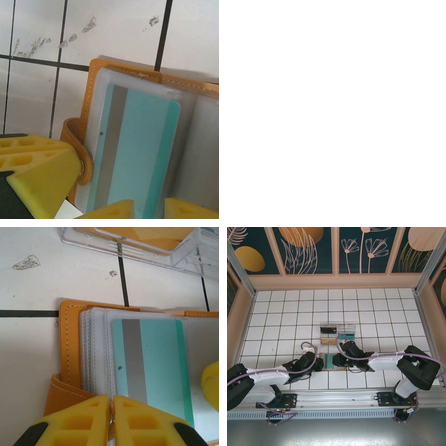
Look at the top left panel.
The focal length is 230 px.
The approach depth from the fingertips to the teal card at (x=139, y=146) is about 3 cm.
